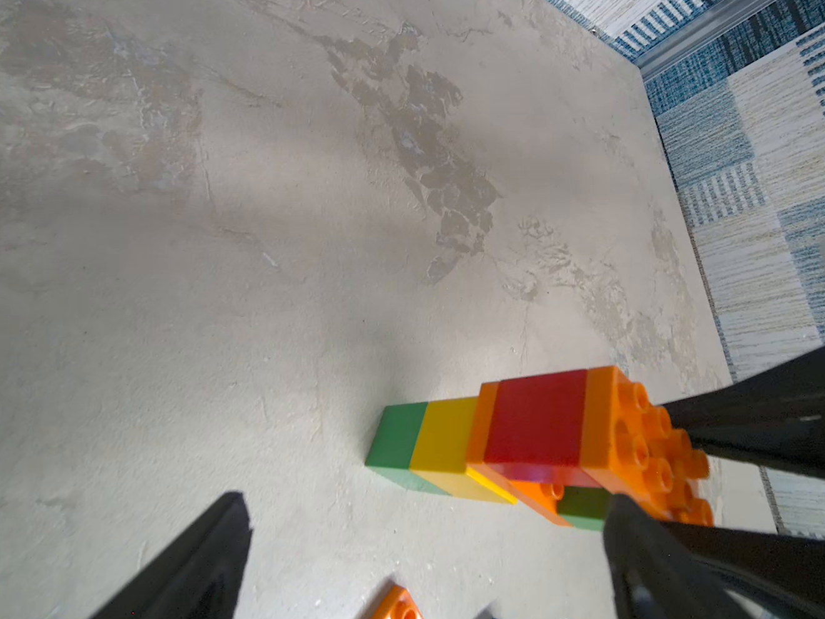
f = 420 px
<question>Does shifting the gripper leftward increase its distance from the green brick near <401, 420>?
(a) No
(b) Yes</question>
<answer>(a) No</answer>
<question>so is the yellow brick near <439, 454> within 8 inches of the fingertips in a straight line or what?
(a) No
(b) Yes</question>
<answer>(b) Yes</answer>
